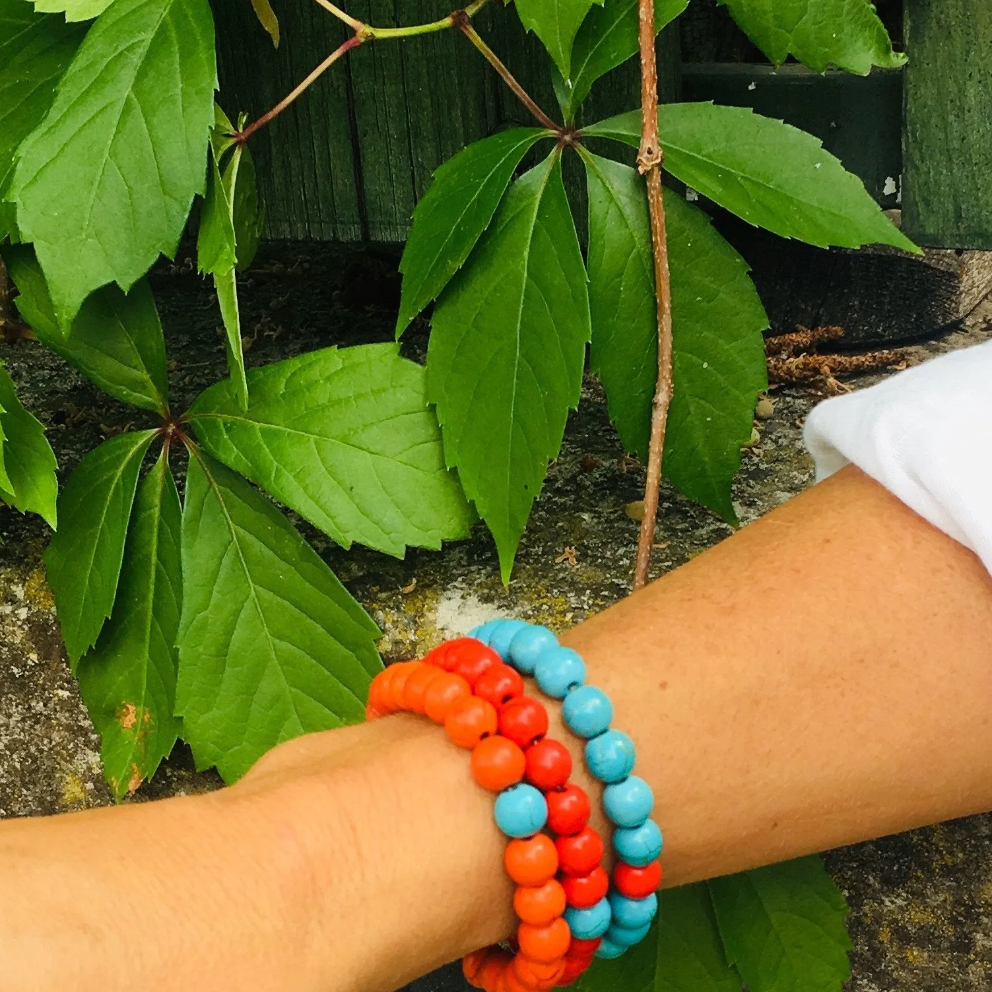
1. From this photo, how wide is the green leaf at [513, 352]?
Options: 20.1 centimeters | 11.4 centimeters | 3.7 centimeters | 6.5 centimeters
3.7 centimeters
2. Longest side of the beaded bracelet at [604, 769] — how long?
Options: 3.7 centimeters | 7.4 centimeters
7.4 centimeters
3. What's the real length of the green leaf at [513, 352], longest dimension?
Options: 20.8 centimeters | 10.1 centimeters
10.1 centimeters
